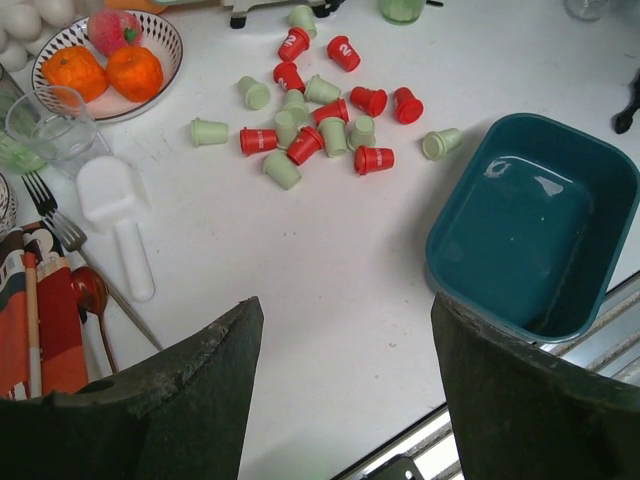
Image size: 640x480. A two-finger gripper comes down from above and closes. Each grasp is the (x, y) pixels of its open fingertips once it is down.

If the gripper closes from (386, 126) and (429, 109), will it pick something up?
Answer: Yes

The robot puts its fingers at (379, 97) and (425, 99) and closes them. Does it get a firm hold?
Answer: No

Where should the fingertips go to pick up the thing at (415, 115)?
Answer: [[391, 87], [420, 131]]

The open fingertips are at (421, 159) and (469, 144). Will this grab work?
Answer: No

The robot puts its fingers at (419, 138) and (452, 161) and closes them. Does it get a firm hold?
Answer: Yes

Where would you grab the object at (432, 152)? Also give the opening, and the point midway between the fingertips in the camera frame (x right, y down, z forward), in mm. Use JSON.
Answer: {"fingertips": [[427, 172], [461, 126]], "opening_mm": 87, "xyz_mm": [157, -117, 495]}

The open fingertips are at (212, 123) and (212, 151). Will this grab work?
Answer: Yes

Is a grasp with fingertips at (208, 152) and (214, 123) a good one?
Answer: Yes

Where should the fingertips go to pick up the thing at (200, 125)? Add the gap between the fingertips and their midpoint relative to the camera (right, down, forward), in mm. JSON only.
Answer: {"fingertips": [[217, 158], [221, 115]], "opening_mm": 70, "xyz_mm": [-134, -139, 516]}

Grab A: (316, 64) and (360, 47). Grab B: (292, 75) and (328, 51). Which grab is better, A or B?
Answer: A

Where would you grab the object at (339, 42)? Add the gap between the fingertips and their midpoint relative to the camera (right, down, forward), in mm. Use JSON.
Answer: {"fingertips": [[325, 71], [362, 49]], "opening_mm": 67, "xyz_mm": [34, -261, 562]}

